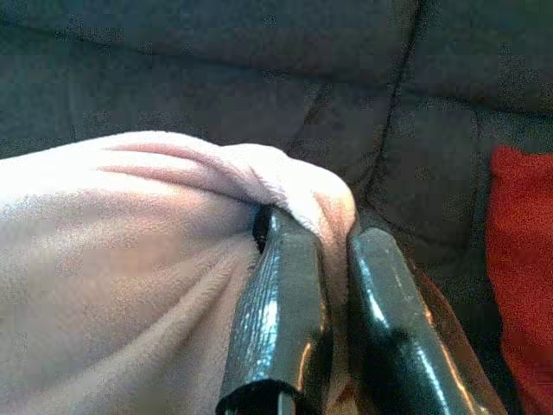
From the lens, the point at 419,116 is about 16.6 inches away.
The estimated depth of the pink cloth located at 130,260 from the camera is 3.5 inches.
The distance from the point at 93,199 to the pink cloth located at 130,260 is 0.7 inches.
